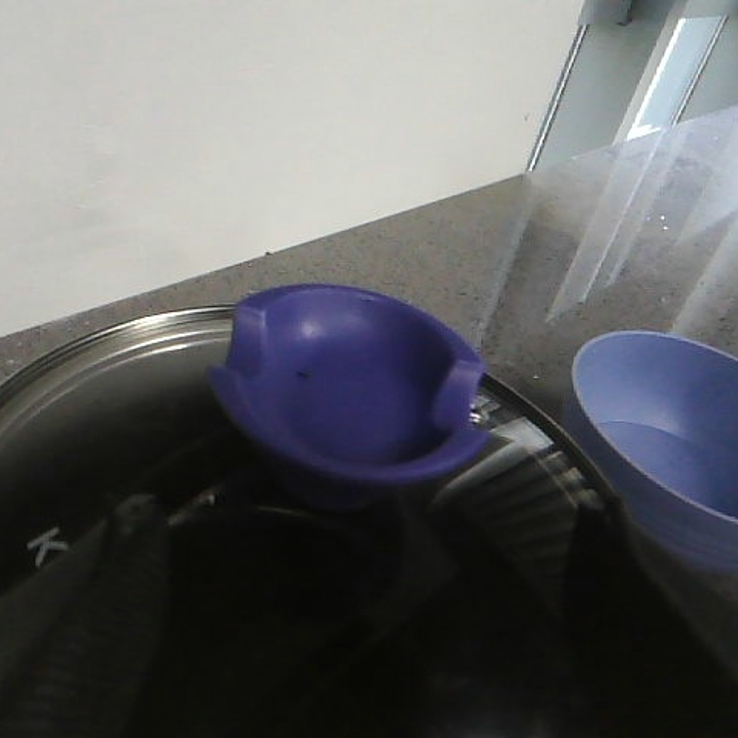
To grasp the lighter blue bowl at (731, 472), the jaws have to slide right.
Ignoring sideways offset, the lighter blue bowl at (731, 472) is ahead of the fingertips along the tool axis by 28.3 centimeters.
